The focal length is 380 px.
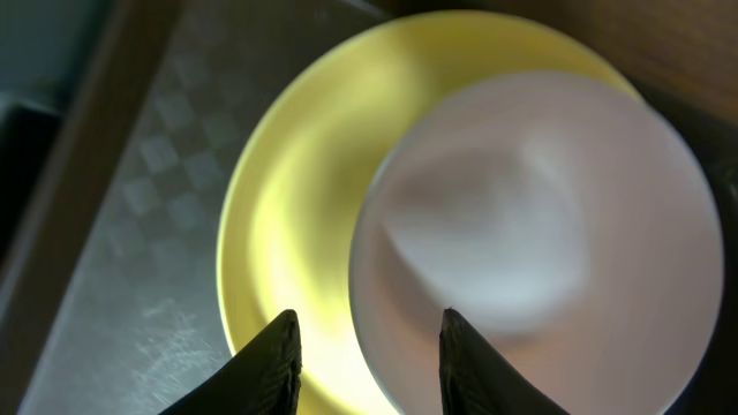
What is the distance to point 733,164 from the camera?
181 millimetres

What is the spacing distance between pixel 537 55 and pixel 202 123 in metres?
0.137

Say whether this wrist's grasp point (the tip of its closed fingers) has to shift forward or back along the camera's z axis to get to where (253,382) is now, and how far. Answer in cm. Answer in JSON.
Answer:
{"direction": "back", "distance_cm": 2.4}

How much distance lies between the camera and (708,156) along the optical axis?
179 mm

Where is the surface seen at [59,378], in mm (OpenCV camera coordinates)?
(-118, 67, 143)

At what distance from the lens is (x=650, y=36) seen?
0.176m

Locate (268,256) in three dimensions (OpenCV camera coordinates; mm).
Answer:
(-38, 20, 145)

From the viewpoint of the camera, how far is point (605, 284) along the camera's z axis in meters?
0.146

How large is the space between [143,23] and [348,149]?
94mm

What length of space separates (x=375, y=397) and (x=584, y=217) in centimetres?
11.2

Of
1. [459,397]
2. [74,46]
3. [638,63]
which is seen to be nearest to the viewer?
[459,397]

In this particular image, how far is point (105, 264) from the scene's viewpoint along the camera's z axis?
14.5cm

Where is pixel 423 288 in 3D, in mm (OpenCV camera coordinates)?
(23, 33, 151)

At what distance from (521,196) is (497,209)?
1.1cm

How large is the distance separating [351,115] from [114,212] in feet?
0.330

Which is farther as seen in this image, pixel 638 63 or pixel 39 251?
pixel 638 63

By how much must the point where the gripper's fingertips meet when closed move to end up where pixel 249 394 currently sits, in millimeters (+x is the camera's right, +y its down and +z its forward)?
(-21, 0, -26)

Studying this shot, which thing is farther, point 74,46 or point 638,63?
point 638,63

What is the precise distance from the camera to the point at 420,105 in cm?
15.3

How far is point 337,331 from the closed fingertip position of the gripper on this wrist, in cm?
6.0

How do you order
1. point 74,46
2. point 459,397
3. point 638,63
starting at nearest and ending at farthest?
point 459,397, point 74,46, point 638,63

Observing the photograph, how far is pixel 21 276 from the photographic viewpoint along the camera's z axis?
0.451 ft

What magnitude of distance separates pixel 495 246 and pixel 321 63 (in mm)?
99

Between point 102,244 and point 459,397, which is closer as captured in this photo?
point 459,397

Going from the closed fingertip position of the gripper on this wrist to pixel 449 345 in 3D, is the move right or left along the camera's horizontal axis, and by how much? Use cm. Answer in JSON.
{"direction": "right", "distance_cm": 1.7}

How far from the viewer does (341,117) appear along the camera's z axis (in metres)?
0.150

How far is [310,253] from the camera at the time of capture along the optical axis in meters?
0.149
